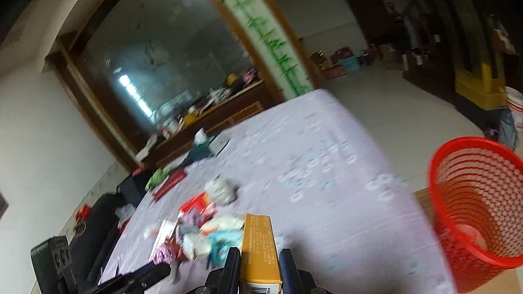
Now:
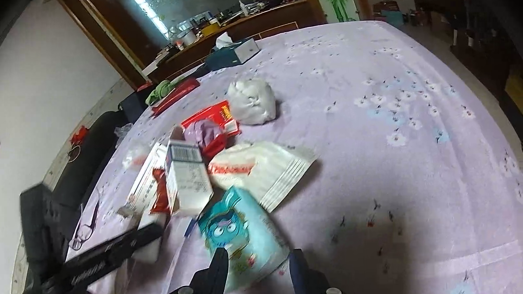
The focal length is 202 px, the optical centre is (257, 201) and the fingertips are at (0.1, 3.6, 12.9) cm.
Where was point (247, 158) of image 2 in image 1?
[215, 224]
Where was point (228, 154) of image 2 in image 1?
[208, 224]
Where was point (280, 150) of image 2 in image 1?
[229, 218]
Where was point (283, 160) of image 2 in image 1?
[231, 223]
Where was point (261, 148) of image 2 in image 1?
[222, 218]
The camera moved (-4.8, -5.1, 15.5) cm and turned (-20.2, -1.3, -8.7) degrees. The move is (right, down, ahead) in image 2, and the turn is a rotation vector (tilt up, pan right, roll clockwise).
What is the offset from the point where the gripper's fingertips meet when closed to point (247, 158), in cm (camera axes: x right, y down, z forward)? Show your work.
In image 1: (215, 224)
Lens distortion: small
With the camera's turn undone = (215, 224) rotated by (20.2, 1.3, 8.7) degrees = (221, 146)
Shift in x = 221 - 247 = -26 px
Pixels from centre = 221 - 257 = -36 px
Depth = (focal length * move right - pixels from centre * move ahead) / shift = (202 * (-4.8) - (-36) * 15.5) / (-26) = (-969.6 - (-558)) / (-26) = -411.6 / (-26) = 15.8 cm
Right of the camera = (x - centre x) * depth / focal length = (247 - 257) * 15.8 / 202 = -0.8 cm
Down from the camera = (y - centre y) * depth / focal length = (158 - 201) * 15.8 / 202 = -3.4 cm
Offset = (right, down, depth) - fingertips = (-0.8, -3.4, 15.8) - (0.1, 3.6, 12.9) = (-0.9, -7.0, 2.9) cm
Would the fingertips close on that exact spot? no
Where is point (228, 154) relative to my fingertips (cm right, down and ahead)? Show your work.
In image 1: (208, 224)
Lens distortion: too large to triangulate
Depth: about 17.3 cm
Right of the camera = (x - centre x) * depth / focal length = (228 - 257) * 17.3 / 202 = -2.5 cm
Down from the camera = (y - centre y) * depth / focal length = (154 - 201) * 17.3 / 202 = -4.0 cm
Offset = (right, down, depth) - fingertips = (-2.5, -4.0, 17.3) - (0.1, 3.6, 12.9) = (-2.6, -7.6, 4.4) cm
Would the fingertips close on that exact spot? no
